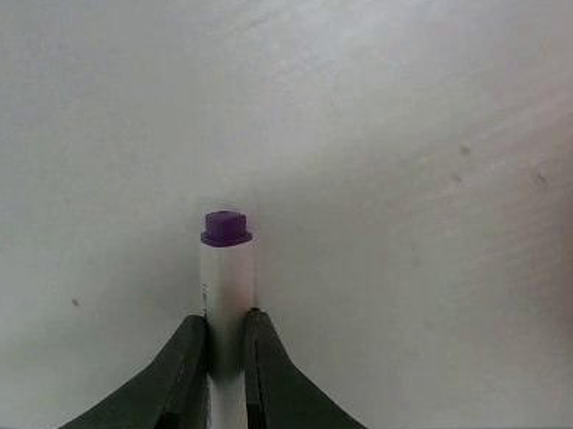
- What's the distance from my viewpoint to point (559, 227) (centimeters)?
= 14.0
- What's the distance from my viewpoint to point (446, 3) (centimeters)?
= 13.4
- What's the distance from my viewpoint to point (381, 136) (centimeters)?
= 14.0
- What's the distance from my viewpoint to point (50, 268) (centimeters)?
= 15.3
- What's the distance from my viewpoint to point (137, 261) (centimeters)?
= 15.1
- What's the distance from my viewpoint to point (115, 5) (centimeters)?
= 14.0
